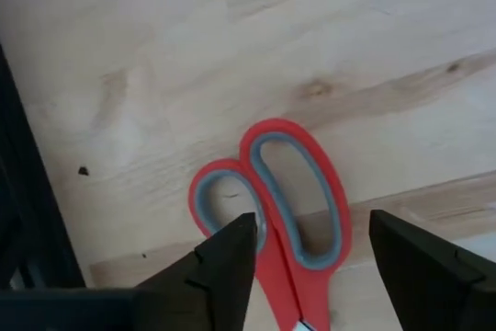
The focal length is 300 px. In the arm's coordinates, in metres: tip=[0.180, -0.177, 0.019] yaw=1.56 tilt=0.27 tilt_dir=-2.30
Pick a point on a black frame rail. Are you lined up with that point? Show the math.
Black frame rail: at (24, 184)
Spot straight below the gripper: (320, 195)
Gap right in the image ~ -0.157 m
Gap up in the image ~ 0.003 m
Image right, in the arm's axes = (cos(yaw), sin(yaw)) = (cos(1.56), sin(1.56)) = (0.011, 1.000)
Image up, in the arm's axes = (-sin(yaw), cos(yaw)) = (-1.000, 0.011)
Move = gap right * image right + gap up * image up = -0.157 * (0.011, 1.000) + 0.003 * (-1.000, 0.011) = (-0.005, -0.157) m
Goal = tip + move = (0.180, -0.177) + (-0.005, -0.157) = (0.175, -0.334) m
Distance to move = sqrt((-0.005)**2 + (-0.157)**2) = 0.157 m
Lined up (within 0.02 m)? 0.157 >= 0.02, so no
